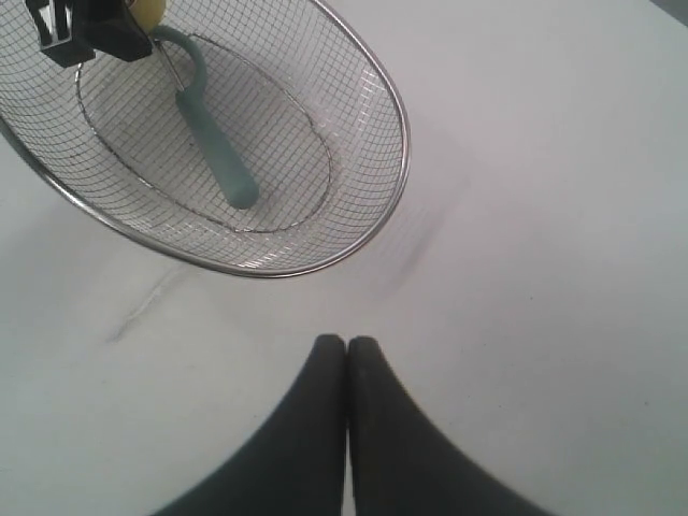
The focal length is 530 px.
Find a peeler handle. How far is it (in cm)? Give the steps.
Pixel: (234, 180)
Edge pixels: (204, 155), (227, 142)
Span in pixels = √((227 − 204)² + (155 − 142)²) = 26 px
Real span ≈ 2.0 cm
Distance from the camera = focal length × real span ÷ span in pixels = 530 × 2.0 ÷ 26 = 40.8 cm
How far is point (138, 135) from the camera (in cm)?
40.7
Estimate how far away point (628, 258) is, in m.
0.43
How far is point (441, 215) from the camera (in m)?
0.42
